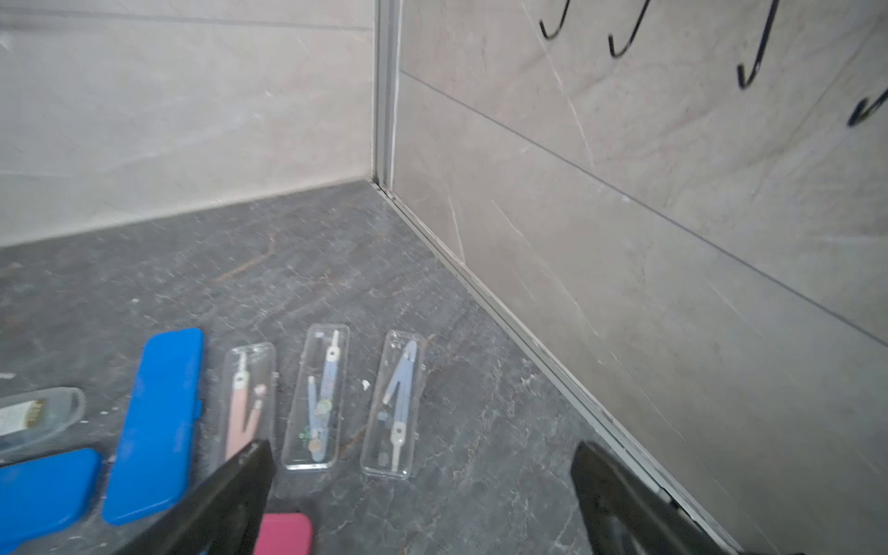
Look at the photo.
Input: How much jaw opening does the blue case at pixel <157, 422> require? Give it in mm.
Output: The blue case at pixel <157, 422>: about 57 millimeters.
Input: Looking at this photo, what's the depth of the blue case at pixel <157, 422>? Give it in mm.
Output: Somewhere near 257 millimeters.
